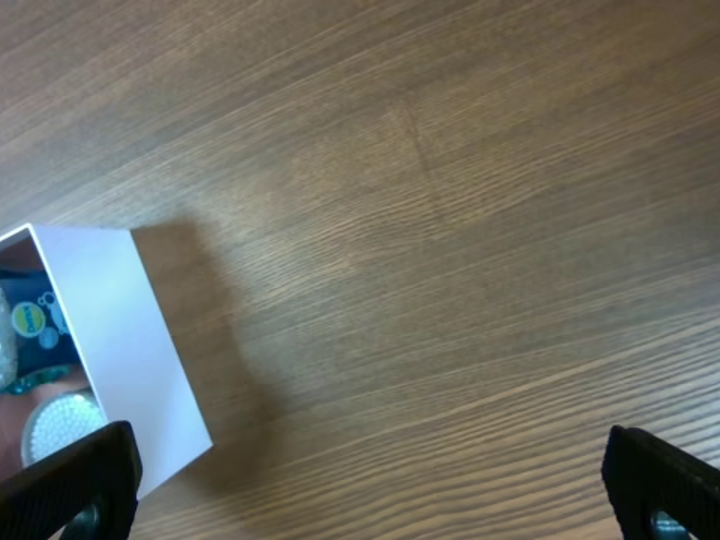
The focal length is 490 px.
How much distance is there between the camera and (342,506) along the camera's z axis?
372 millimetres

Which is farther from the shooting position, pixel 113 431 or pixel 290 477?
pixel 290 477

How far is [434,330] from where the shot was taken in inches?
13.83

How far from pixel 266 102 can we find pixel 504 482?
1.090ft

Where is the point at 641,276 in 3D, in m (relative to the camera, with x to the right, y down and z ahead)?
(0.190, 0.004, 0.317)

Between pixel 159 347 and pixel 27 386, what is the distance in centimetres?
9.1

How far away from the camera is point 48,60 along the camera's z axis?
420 millimetres

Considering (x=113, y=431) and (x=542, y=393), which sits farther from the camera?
(x=542, y=393)

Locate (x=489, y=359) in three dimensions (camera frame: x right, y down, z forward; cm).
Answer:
(9.3, 6.3, 34.3)

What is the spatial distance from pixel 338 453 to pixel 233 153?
0.803ft

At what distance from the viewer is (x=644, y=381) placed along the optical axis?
0.319 metres

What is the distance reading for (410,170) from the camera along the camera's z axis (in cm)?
35.1

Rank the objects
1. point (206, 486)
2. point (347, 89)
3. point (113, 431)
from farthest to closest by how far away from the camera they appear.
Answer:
point (206, 486) > point (347, 89) > point (113, 431)

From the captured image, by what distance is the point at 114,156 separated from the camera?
40.8cm

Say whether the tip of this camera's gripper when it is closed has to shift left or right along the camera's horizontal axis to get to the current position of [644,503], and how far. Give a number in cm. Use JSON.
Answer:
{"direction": "right", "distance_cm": 4.5}

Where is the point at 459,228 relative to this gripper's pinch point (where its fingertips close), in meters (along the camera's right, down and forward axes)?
(0.067, -0.064, 0.250)

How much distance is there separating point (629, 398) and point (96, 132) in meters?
0.458

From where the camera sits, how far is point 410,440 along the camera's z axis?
35.8 cm

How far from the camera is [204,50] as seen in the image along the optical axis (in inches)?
15.21

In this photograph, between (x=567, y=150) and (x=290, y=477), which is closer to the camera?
(x=567, y=150)

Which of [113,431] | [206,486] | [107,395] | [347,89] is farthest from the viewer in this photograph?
[206,486]

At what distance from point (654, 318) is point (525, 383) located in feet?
0.316

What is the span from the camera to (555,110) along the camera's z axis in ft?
1.071

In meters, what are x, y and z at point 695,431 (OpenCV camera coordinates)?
(0.225, 0.108, 0.313)

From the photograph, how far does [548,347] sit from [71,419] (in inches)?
12.72

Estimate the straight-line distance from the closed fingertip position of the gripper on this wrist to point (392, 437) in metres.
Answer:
0.282

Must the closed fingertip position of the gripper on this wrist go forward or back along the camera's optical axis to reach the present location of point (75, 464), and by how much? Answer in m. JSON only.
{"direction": "back", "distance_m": 0.018}
